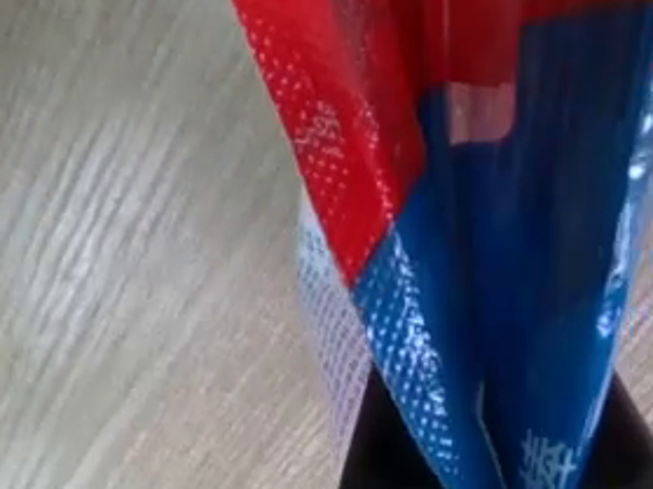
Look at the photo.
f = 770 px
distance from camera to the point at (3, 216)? 21.8 centimeters.
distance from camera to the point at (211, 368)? 22.5 centimeters.
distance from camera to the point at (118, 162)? 20.9 centimeters.
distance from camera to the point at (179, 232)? 21.3 centimeters.
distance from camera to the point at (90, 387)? 23.2 centimeters.
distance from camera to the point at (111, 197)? 21.2 centimeters.
